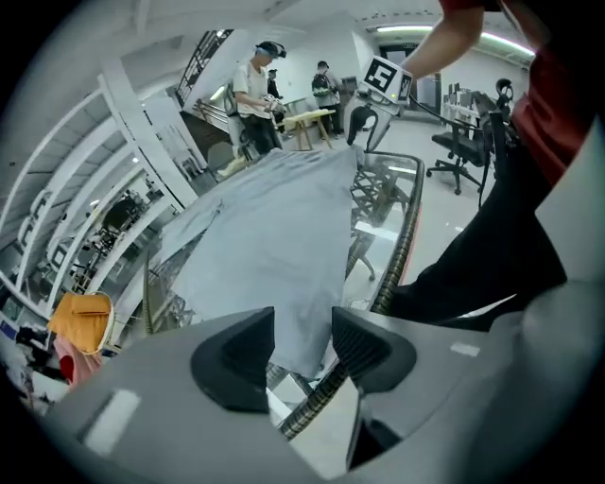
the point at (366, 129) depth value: 2898 mm.
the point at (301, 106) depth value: 2989 mm.
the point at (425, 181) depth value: 1222 mm.
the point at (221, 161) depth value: 1572 mm.
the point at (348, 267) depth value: 162 mm.
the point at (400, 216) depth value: 187 mm.
